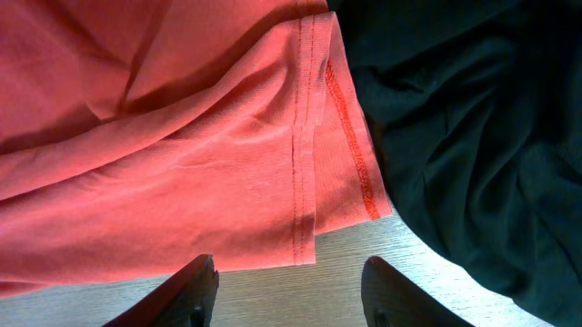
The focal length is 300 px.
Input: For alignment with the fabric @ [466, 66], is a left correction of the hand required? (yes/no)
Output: no
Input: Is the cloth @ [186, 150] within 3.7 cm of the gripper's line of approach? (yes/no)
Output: no
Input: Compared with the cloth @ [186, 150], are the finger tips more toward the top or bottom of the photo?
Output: bottom
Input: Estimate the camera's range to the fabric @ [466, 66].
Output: 15.2 cm
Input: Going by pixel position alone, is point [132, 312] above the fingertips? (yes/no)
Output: no
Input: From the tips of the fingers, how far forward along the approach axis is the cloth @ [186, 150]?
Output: 9.5 cm
